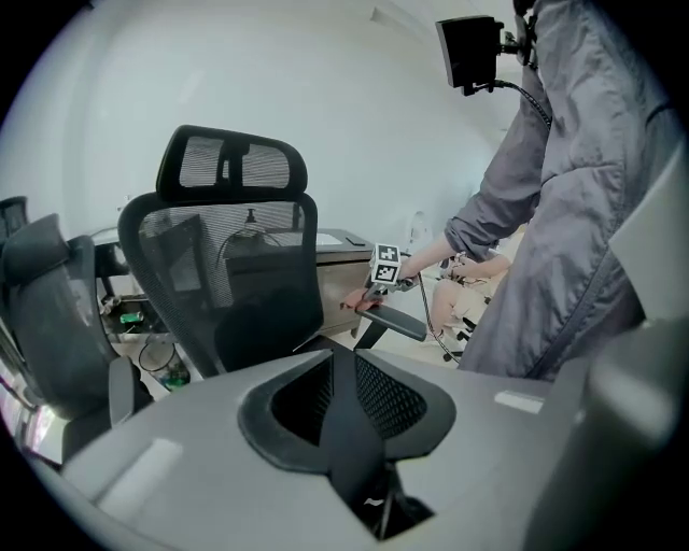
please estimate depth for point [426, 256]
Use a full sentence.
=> The camera sees point [426, 256] at a depth of 0.403 m.
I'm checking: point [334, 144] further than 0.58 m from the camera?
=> Yes.
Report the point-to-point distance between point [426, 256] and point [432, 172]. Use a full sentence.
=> Taking depth into account, point [426, 256] and point [432, 172] are 1.681 m apart.
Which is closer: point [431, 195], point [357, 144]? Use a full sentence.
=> Of point [431, 195] and point [357, 144], the camera is closer to point [357, 144].
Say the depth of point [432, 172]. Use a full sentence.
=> The z-distance from the camera to point [432, 172] is 1.491 m.
